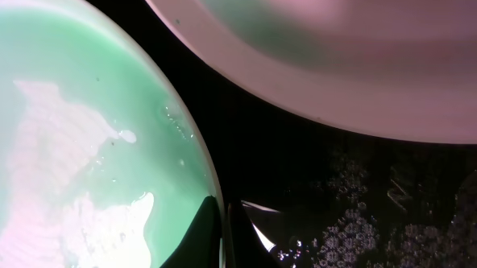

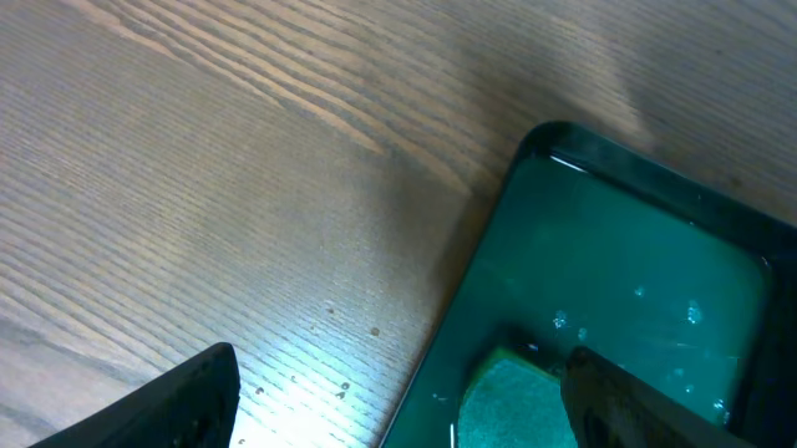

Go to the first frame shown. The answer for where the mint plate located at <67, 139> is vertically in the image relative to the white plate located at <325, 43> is down.
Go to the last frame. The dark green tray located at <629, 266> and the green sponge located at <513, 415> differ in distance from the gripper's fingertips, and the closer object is the green sponge.
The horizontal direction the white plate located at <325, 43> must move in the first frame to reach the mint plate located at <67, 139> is left.
